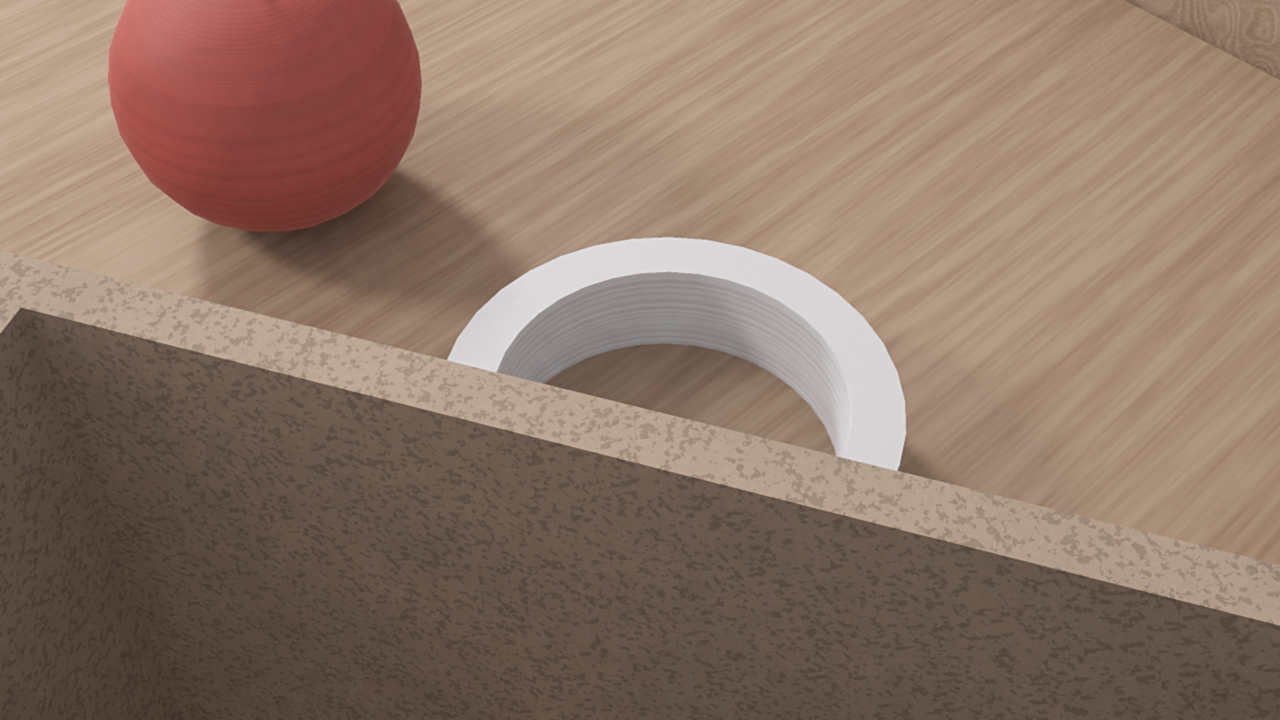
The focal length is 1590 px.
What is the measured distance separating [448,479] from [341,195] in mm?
175

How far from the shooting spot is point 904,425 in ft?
1.086

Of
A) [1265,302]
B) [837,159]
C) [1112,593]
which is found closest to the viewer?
[1112,593]

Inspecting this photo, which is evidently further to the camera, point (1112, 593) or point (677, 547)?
point (677, 547)

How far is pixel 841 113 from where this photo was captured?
436 millimetres

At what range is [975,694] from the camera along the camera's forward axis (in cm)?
21.6

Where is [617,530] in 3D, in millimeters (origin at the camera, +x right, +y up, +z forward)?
(-3, -23, 213)

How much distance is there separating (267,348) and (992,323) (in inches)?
8.57

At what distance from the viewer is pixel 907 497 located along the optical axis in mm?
198

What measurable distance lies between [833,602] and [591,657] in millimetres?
46

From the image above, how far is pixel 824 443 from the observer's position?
358 millimetres

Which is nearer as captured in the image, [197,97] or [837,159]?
[197,97]

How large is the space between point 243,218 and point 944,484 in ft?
0.734

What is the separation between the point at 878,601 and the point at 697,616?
28 millimetres

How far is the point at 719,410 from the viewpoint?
14.35 inches

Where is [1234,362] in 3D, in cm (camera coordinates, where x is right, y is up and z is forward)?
(14.1, -0.1, 37.7)

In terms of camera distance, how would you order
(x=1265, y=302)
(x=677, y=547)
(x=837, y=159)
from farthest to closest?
(x=837, y=159)
(x=1265, y=302)
(x=677, y=547)

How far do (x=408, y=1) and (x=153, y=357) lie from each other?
27.2cm

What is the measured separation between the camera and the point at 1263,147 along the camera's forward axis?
0.430 m

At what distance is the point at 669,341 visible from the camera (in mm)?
378

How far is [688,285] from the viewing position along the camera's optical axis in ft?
1.191

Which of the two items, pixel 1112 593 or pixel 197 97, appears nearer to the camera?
pixel 1112 593

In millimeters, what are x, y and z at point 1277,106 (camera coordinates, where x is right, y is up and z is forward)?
(177, 70, 441)
